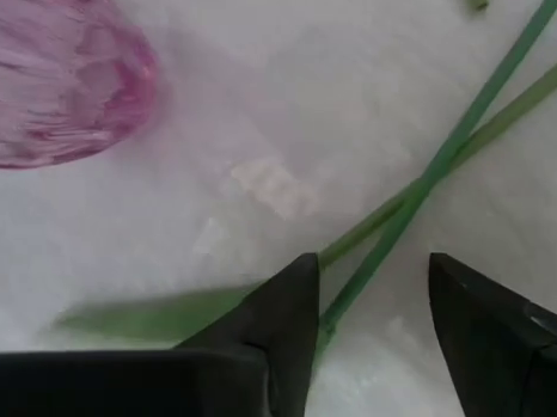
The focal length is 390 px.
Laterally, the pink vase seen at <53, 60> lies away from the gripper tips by 7.7cm to the left.
